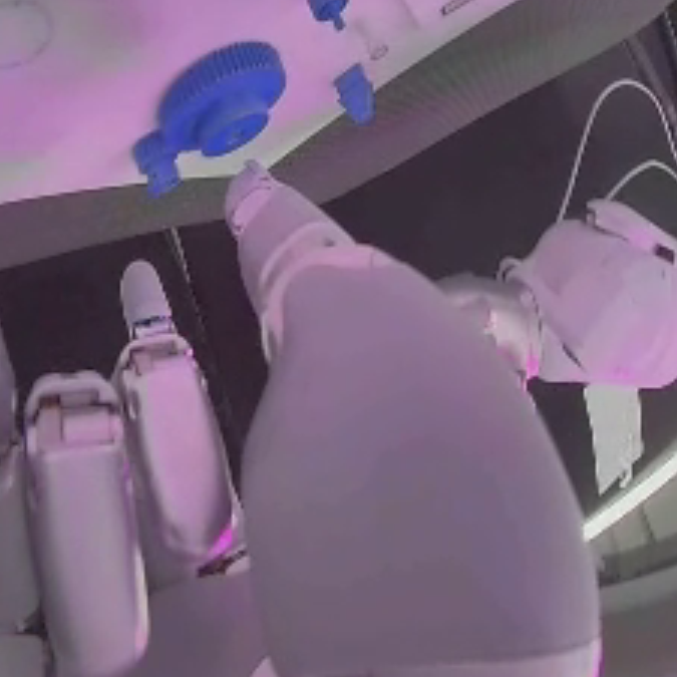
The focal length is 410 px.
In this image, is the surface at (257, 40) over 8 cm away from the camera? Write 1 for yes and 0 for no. 1
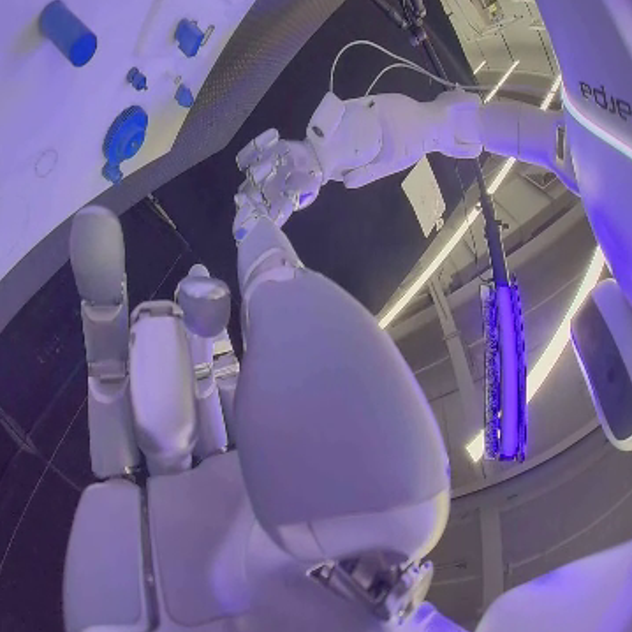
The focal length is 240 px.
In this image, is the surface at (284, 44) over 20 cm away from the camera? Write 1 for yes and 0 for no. 1
